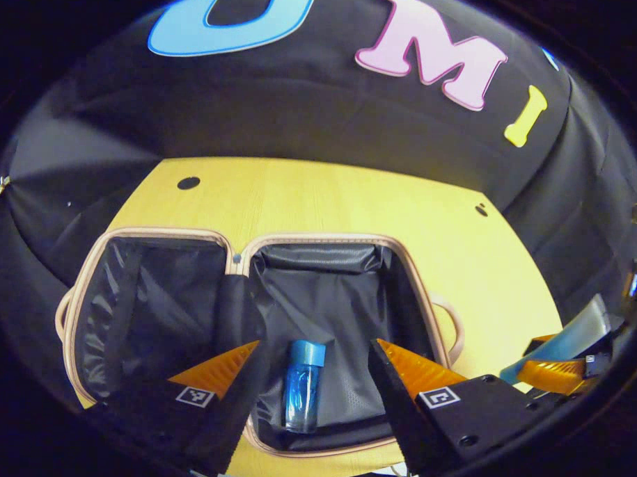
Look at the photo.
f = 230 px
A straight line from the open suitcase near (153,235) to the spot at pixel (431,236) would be 20.4 inches long.
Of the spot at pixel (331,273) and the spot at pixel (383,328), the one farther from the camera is the spot at pixel (331,273).
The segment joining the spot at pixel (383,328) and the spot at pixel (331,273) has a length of 4.5 inches.
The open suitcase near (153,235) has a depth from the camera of 10.0 inches.
